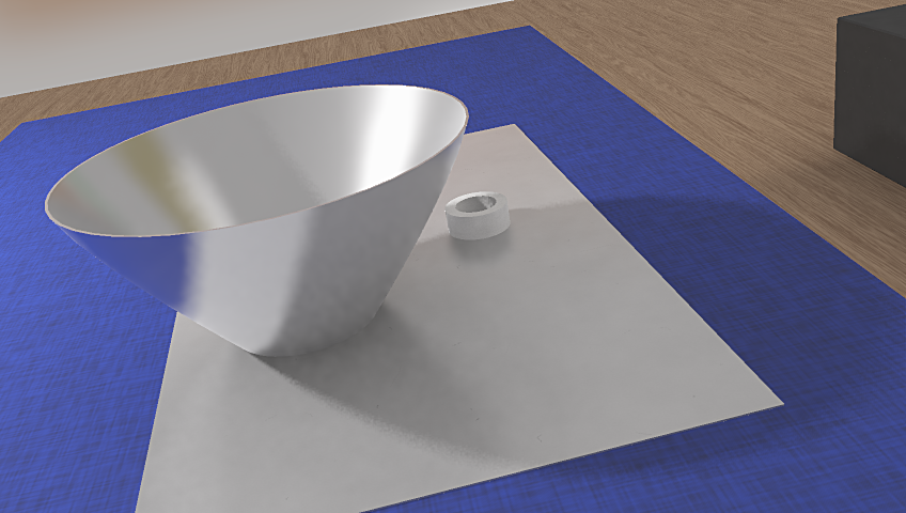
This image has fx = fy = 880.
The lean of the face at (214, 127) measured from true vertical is 24°.
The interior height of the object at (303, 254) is 11 cm.
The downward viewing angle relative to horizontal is 25°.
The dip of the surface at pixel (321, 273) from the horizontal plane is 57°.
